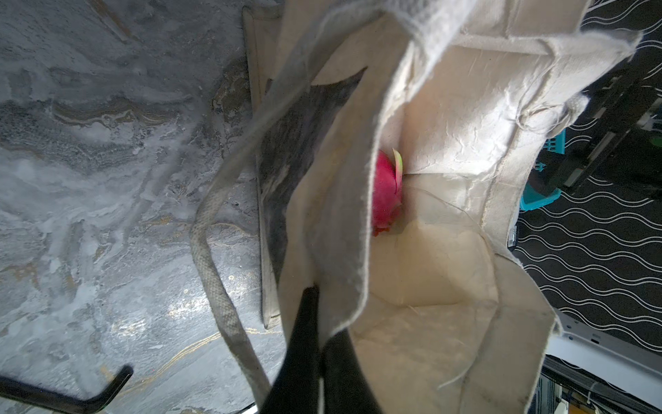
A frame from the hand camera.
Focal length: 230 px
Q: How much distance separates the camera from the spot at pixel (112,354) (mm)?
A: I'd say 220 mm.
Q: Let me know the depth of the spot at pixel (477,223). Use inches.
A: I'd say 10.8 in.
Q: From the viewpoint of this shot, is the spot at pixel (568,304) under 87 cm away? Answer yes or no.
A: yes
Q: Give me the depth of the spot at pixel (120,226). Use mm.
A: Its depth is about 218 mm.
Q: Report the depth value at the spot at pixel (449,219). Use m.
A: Roughly 0.278 m.
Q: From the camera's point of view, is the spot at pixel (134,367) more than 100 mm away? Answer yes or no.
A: yes
